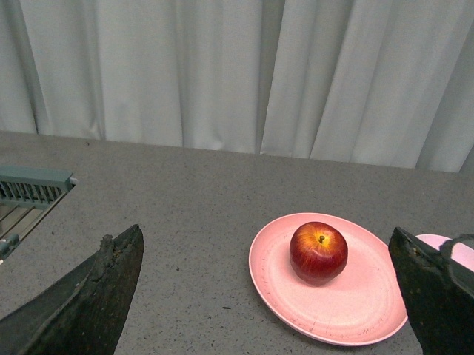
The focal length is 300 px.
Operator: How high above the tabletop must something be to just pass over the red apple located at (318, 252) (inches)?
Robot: 3.1in
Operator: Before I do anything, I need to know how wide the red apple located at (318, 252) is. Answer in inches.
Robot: 3.0in
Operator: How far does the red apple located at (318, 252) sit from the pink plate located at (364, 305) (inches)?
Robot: 3.9in
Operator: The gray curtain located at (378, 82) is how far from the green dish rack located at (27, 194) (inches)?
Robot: 31.9in
